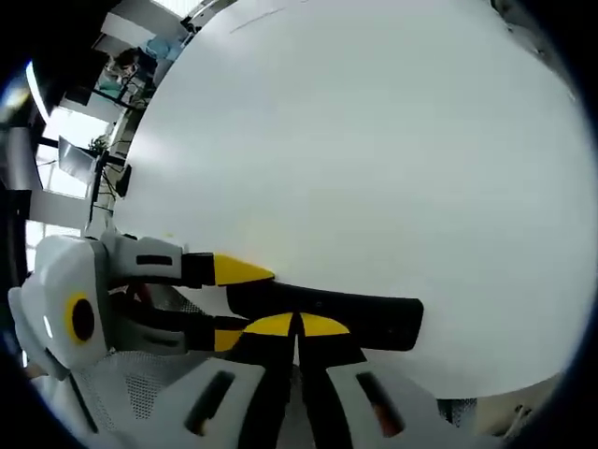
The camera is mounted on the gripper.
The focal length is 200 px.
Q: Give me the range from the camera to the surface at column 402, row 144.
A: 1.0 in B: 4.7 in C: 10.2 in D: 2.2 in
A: B
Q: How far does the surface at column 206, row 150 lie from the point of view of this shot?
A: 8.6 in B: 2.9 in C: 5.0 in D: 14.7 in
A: A
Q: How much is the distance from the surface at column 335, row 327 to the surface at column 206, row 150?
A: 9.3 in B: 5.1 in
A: A
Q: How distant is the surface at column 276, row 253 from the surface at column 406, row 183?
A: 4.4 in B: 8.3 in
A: A
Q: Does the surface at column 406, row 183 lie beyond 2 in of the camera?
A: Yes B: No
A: A
